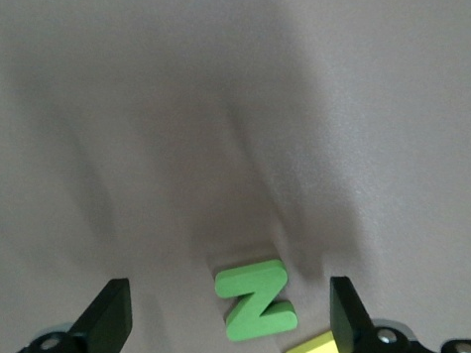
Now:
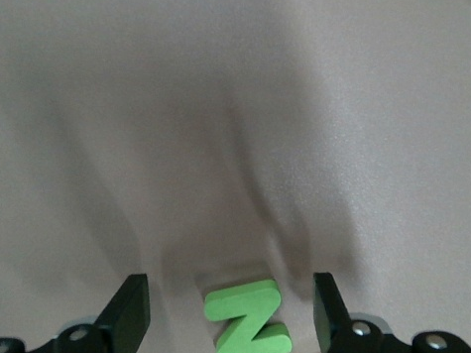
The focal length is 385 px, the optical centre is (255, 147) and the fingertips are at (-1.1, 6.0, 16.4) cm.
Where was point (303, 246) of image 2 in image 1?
[308, 229]
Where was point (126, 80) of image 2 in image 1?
[139, 72]
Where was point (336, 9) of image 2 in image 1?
[341, 3]
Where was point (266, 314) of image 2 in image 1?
[273, 292]
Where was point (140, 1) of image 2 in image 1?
out of view
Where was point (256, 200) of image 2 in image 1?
[262, 186]
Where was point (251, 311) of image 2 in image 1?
[258, 288]
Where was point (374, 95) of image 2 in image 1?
[376, 85]
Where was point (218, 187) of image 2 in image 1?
[225, 174]
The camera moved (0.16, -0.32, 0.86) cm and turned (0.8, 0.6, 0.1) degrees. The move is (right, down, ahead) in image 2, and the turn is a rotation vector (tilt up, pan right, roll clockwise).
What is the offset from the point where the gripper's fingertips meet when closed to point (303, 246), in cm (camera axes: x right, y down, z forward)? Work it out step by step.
Match in image 1: (308, 229)
Lens distortion: small
With the camera's turn undone = (308, 229) rotated by (-0.8, -0.6, -0.1) degrees = (304, 234)
Parallax in y = 234 − 246 = -12 px
Pixels from centre = 234 − 147 = 87 px
Depth = (focal length × move down − pixels from centre × move ahead) ÷ parallax = (385 × (-0.32) − 87 × 0.86) ÷ (-12) = (-123.2 − 74.82) ÷ (-12) = -198.02 ÷ (-12) = 16.5 cm
Right of the camera = (x − centre x) × depth ÷ focal length = (303 − 255) × 16.5 ÷ 385 = 2.1 cm
Down from the camera = (y − centre y) × depth ÷ focal length = (246 − 147) × 16.5 ÷ 385 = 4.2 cm
From the fingertips = (right, down, depth) − fingertips = (2.1, 4.2, 16.5) − (-1.1, 6.0, 16.4) = (3.2, -1.8, 0.1) cm
Would closing now pinch that exact spot? maybe
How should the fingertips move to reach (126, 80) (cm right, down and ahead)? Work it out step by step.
Match in image 1: (139, 72)
Lens distortion: small
With the camera's turn undone = (139, 72) rotated by (-0.8, -0.6, -0.1) degrees = (135, 78)
Parallax in x = 135 − 126 = 9 px, too small to triangulate
Depth by eye ≈ 15.0 cm
Right of the camera = (x − centre x) × depth ÷ focal length = (126 − 255) × 15.0 ÷ 385 = -5.0 cm
Down from the camera = (y − centre y) × depth ÷ focal length = (80 − 147) × 15.0 ÷ 385 = -2.6 cm
From the fingertips = (right, down, depth) − fingertips = (-5.0, -2.6, 15.0) − (-1.1, 6.0, 16.4) = (-3.9, -8.6, -1.4) cm
Would closing now pinch that exact spot? no
